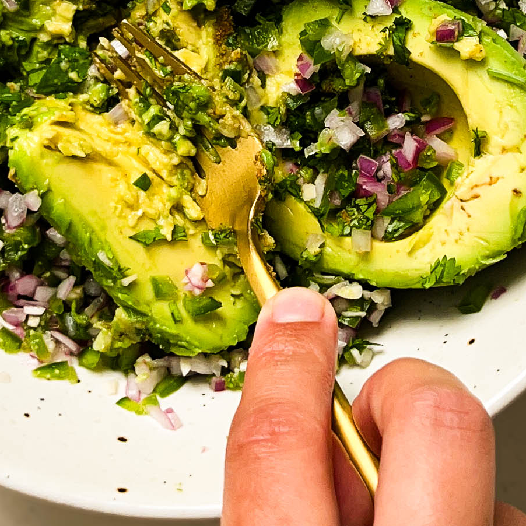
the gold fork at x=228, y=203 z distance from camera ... 7 inches
